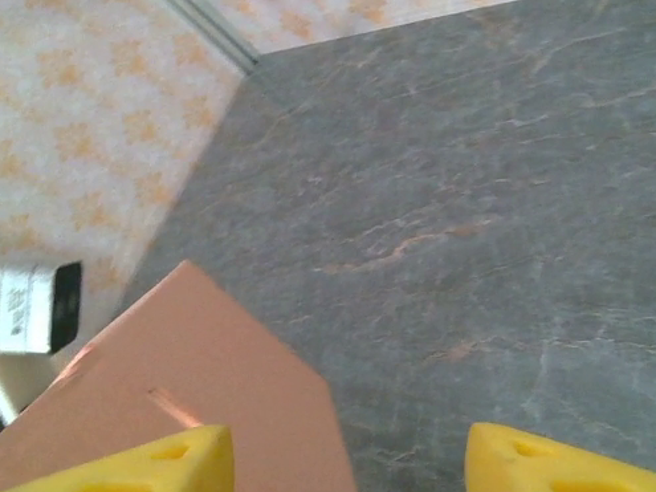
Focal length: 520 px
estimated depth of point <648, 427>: 27 cm.
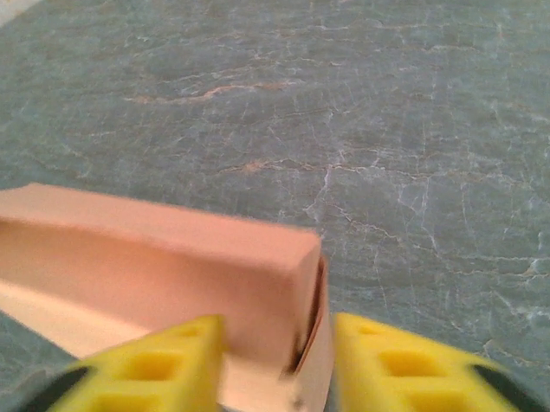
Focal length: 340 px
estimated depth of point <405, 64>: 31 cm.
